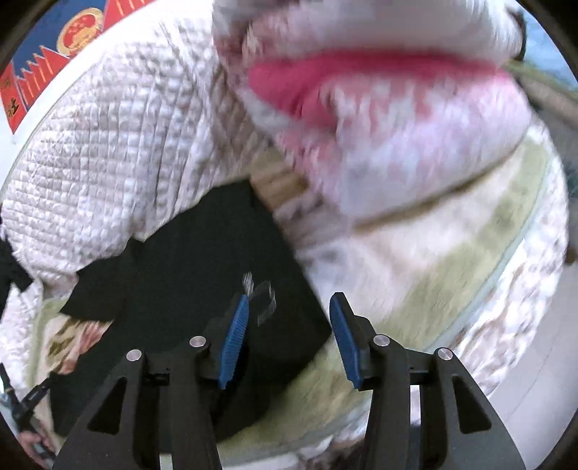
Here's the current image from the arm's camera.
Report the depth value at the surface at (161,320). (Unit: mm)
229mm
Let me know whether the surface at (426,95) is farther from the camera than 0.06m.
yep
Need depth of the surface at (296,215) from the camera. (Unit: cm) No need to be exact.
28cm
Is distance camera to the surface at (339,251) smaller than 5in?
nope
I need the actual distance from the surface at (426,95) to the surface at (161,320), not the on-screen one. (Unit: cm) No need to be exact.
36cm
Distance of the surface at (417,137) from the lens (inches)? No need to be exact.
5in
